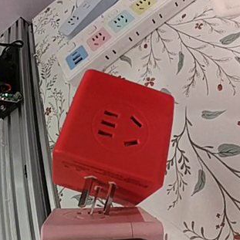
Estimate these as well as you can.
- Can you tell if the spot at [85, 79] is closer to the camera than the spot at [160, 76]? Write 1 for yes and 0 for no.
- 1
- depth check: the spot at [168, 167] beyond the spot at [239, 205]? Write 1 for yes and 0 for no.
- 1
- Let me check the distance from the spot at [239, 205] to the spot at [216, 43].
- 19.3 cm
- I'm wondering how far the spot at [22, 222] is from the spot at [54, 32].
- 36.4 cm
